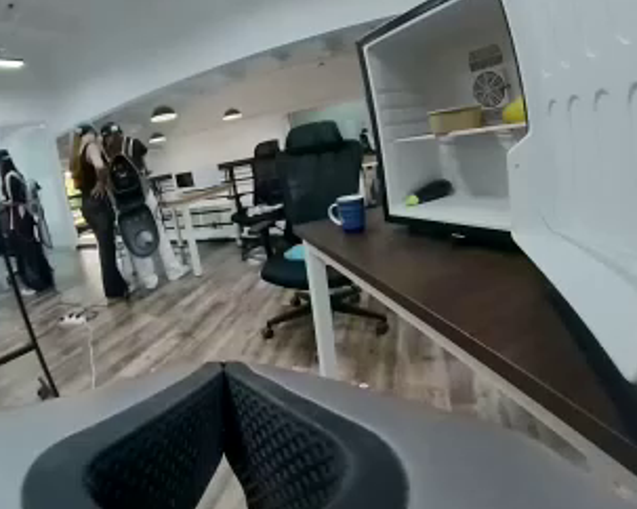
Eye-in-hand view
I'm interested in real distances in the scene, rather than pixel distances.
[request] From the point at column 85, row 291, how far is the point at column 463, row 95?
[reply] ~11.5 ft
[request] Let me know whether the point at column 463, row 95 is farther from the camera than 5 ft. True or false?
[reply] False
[request] Find the real distance, not the image one, between the point at column 274, row 123 and the point at column 30, row 263.
[reply] ~12.7 ft
[request] How long would a straight line from the point at column 45, row 293 to the point at column 322, row 104 be?
[reply] ~14.4 ft
[request] What's the distance to the point at column 45, row 293 from the camera position?
[reply] ~9.0 ft
[request] Is the gap between the camera and the point at column 85, row 291 smaller than 7 ft? True or false?
[reply] False
